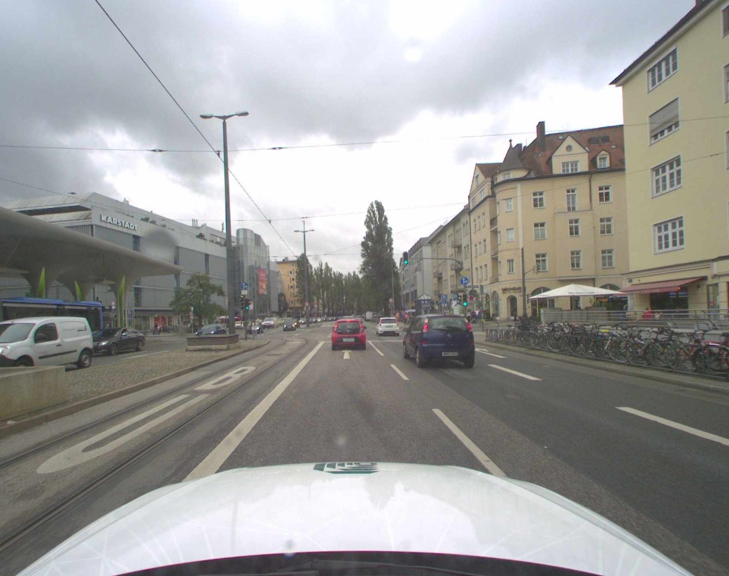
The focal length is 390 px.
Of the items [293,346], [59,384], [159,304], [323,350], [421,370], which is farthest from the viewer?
[159,304]

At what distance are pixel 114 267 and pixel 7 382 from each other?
2936 centimetres

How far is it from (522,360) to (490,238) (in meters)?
45.4

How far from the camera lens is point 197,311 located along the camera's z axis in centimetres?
5861

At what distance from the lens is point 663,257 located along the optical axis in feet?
87.0

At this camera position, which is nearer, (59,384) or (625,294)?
(59,384)

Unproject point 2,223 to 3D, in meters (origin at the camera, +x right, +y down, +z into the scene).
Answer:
(-15.99, -2.78, 16.33)

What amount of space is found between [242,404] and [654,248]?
29870mm

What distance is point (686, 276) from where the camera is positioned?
2472 cm

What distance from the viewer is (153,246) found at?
73.0 meters

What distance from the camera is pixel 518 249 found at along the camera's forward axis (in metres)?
49.6

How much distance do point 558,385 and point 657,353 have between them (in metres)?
3.76

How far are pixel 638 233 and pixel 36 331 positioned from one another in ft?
113

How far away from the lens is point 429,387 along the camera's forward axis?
819 cm

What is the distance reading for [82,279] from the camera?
33.6m

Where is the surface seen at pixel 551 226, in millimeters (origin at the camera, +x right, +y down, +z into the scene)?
(22330, -7212, 49190)

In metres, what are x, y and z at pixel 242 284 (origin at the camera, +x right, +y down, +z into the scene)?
(-9.15, -0.17, 28.50)

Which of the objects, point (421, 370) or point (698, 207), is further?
point (698, 207)

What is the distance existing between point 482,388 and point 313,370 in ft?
15.9

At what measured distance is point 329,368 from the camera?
11.4 meters

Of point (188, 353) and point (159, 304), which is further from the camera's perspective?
point (159, 304)

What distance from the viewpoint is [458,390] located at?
7.94 metres

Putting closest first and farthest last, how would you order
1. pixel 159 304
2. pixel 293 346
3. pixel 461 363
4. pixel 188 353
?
pixel 461 363
pixel 188 353
pixel 293 346
pixel 159 304
